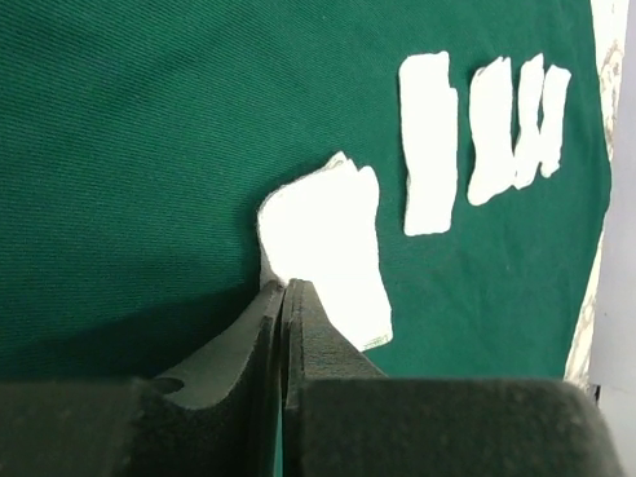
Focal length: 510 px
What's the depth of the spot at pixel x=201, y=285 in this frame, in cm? 12.7 centimetres
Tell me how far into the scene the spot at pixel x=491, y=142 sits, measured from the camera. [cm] 26.0 centimetres
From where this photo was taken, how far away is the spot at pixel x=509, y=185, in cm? 28.7 centimetres
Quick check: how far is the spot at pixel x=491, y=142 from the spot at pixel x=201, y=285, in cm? 18.8 centimetres
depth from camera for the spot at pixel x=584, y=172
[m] 0.471 metres
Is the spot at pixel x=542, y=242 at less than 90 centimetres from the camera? yes
